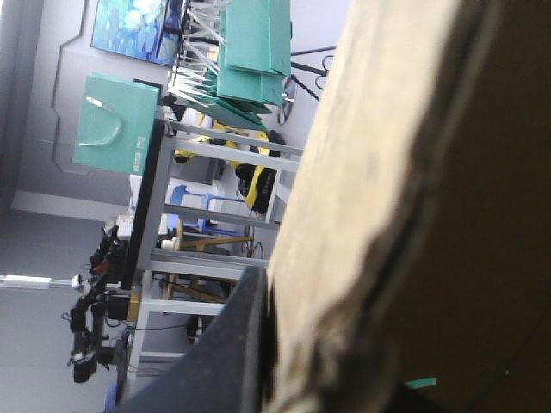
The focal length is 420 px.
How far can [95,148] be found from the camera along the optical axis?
91.21 inches

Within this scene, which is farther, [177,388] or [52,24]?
[52,24]

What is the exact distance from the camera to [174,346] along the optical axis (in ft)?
10.27

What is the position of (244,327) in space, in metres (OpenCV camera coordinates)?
(-0.005, 0.028, 0.084)

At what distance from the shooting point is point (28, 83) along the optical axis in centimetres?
529.2

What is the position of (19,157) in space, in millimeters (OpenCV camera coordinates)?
(-3293, -357, 5598)

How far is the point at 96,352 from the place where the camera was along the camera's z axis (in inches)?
90.86

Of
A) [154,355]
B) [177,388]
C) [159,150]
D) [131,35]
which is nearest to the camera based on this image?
[177,388]

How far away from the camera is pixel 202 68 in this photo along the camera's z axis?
2.53m

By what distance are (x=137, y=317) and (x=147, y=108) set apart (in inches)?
43.36

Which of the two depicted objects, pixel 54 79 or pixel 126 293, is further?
pixel 54 79

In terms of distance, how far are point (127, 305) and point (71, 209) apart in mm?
4275

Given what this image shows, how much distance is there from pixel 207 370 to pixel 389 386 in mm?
28

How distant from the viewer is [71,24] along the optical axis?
503.5cm

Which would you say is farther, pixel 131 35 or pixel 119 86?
pixel 131 35

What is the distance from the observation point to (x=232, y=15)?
7.595ft

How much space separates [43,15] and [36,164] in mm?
1882

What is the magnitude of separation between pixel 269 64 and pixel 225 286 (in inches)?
111.80

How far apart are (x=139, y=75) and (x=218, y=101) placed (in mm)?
3110

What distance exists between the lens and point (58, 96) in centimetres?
526.6

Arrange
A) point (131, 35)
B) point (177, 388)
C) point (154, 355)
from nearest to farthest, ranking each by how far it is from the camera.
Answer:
point (177, 388) < point (154, 355) < point (131, 35)

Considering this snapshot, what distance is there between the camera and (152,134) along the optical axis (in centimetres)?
199.5

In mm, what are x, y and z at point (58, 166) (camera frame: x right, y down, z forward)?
(-2831, -248, 5672)
